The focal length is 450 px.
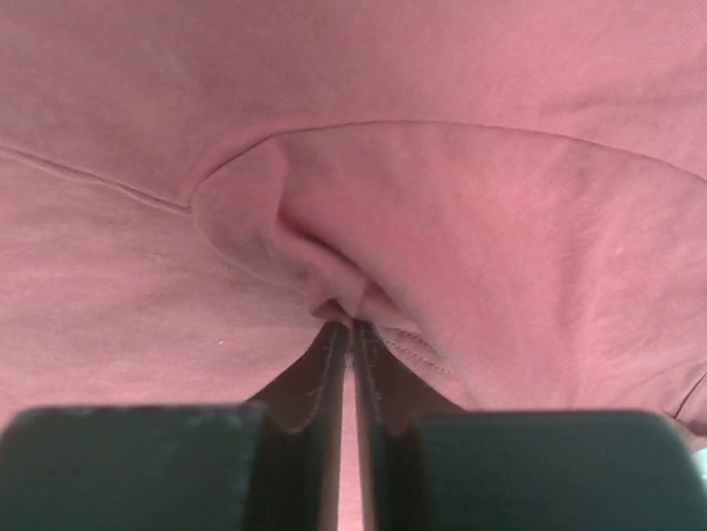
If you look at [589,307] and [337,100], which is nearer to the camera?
[337,100]

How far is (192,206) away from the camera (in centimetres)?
12.1

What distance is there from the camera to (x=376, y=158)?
12.4 cm

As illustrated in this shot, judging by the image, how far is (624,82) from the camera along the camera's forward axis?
0.120 metres

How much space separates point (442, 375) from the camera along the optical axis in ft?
0.548

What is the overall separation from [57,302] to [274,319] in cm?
6.6

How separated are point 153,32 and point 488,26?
0.080 m

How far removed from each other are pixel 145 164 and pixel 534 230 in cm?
11.7

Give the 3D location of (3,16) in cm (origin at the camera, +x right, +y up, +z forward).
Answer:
(-7.4, 5.3, 9.4)

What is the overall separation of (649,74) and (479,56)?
0.049 metres

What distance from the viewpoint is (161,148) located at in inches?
4.45

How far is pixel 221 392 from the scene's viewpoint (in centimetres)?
15.7

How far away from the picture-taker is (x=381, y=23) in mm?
105

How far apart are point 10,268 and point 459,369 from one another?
0.147 metres

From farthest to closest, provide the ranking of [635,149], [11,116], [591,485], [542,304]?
[542,304] → [635,149] → [11,116] → [591,485]

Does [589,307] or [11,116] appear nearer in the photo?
[11,116]

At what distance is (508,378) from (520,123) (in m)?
0.095

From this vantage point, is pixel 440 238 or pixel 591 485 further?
pixel 440 238

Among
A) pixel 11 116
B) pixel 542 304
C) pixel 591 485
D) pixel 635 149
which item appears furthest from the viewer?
pixel 542 304

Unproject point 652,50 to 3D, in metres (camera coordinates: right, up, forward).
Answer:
(0.079, 0.057, 0.116)

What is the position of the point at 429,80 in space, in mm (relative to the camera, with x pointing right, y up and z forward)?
(20, 48, 115)

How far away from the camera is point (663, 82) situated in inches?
4.80

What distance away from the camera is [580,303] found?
16.0 cm
